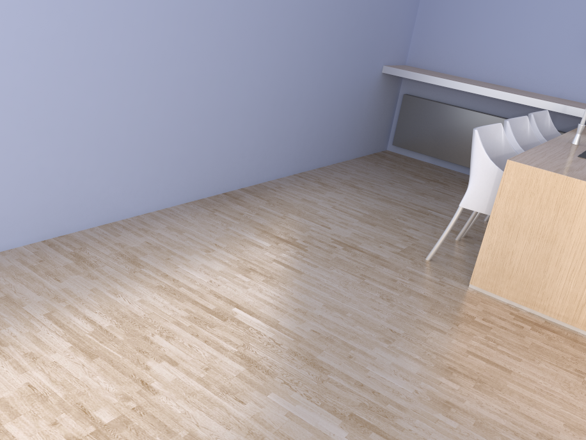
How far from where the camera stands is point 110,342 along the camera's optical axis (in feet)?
7.02

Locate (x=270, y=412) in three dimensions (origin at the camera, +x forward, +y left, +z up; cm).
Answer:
(192, 8, -65)

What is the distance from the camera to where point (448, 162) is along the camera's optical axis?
543 centimetres

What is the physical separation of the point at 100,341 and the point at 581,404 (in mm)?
1887

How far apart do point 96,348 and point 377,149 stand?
157 inches

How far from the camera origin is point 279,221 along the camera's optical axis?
11.6 ft

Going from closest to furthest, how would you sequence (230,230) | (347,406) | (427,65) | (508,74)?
1. (347,406)
2. (230,230)
3. (508,74)
4. (427,65)

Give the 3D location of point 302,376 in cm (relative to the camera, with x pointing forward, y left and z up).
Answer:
(214, -4, -59)

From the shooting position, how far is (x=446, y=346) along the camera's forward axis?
98.0 inches

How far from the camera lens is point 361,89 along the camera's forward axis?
4925 mm

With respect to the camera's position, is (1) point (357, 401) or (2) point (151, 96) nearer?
(1) point (357, 401)

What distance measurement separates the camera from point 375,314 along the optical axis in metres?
2.65

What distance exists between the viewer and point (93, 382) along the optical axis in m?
1.92

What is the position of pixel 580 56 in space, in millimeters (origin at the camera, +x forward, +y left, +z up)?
(4606, -2301, 1306)

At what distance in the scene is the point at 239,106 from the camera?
12.1ft

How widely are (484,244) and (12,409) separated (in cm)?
229

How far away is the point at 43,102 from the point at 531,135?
302 cm

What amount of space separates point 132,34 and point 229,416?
1949 mm

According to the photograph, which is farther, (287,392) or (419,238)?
(419,238)

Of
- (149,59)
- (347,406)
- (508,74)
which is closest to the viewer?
(347,406)

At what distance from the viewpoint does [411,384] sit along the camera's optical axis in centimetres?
219

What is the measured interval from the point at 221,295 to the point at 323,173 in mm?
2257

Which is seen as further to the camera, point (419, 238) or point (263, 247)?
point (419, 238)
